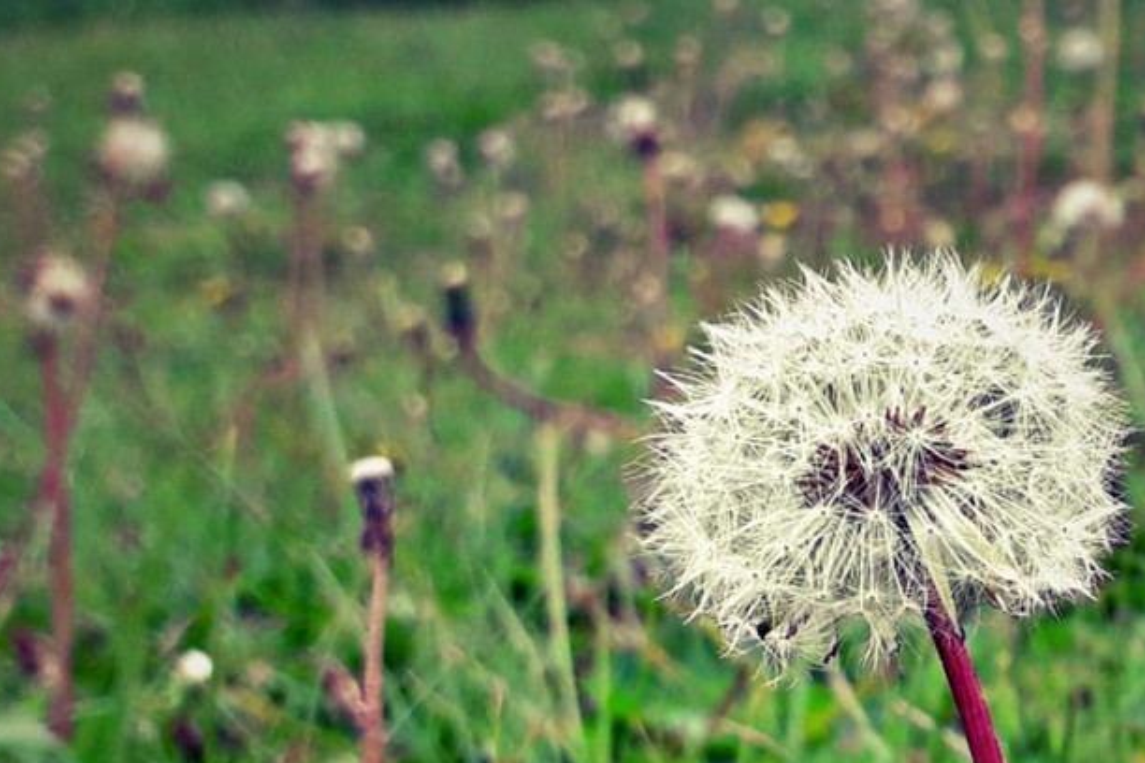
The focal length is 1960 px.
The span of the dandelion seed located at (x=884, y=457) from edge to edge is 4.7 cm.
